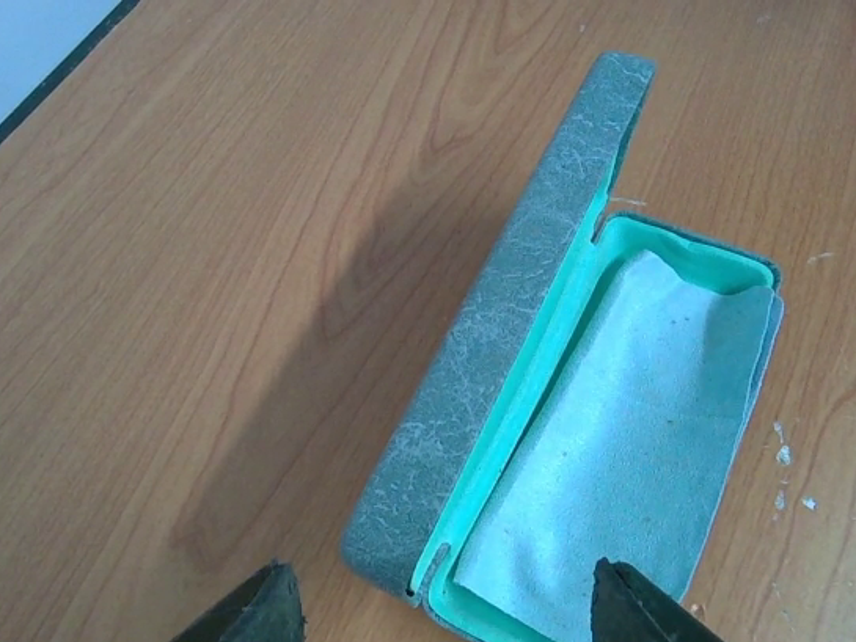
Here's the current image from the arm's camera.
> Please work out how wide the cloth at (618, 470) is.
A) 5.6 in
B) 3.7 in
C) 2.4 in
C
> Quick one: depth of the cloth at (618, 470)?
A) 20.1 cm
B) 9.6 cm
A
